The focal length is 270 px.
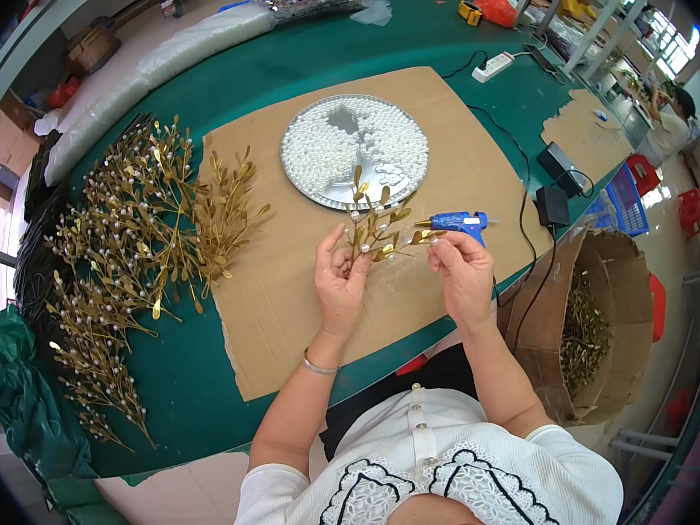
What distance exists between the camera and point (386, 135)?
448mm

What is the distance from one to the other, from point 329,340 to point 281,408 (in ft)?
0.388

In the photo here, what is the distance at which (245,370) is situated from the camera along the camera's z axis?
0.375 meters

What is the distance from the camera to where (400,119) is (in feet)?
1.524

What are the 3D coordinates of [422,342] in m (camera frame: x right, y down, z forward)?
(0.115, 0.128, 0.405)

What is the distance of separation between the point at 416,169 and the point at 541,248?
289mm

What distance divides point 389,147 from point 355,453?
46.9 cm

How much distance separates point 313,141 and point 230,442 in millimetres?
547

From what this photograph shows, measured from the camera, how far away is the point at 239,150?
0.466 meters

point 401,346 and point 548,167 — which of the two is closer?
point 401,346

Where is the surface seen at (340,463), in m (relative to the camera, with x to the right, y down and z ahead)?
(-0.010, 0.217, 0.232)

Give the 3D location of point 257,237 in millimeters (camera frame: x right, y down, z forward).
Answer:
(-150, -40, 417)

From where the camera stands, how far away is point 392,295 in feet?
1.328

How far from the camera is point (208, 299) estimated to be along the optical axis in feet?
1.301

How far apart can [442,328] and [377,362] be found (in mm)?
119

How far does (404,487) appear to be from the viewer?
0.570 ft

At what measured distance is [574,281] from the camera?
0.714m

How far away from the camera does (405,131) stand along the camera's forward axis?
45.5 cm

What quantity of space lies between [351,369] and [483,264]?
24.0 centimetres
